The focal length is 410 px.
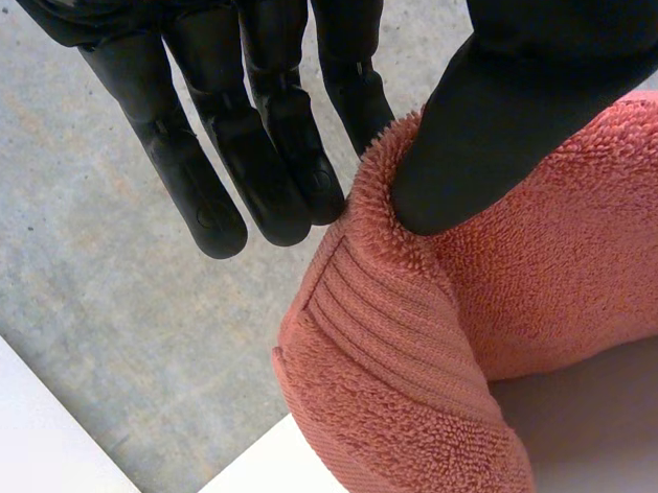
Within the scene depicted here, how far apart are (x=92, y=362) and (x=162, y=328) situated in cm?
11.2

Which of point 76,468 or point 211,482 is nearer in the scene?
point 76,468

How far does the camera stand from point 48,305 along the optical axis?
1.989 feet

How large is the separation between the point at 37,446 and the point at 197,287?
0.279 metres

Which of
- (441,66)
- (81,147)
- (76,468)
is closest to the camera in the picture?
(76,468)

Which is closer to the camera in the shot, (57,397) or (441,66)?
(57,397)

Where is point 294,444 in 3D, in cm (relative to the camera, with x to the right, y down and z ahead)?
(-4.6, 26.2, 53.9)

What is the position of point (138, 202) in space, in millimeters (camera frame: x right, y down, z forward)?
(-293, -68, 630)

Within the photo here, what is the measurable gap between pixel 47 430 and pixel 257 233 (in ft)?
1.282

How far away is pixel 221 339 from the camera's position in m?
0.646

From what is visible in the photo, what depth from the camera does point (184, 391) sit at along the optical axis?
0.635 m

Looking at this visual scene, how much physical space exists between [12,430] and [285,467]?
336mm

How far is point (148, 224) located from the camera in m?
0.632

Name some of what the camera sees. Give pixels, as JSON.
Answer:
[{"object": "towel", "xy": [445, 341]}]

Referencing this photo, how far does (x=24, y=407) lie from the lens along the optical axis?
53.6 cm

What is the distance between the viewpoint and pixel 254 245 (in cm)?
65.8

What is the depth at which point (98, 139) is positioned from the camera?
0.622m

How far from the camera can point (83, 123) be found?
619 mm
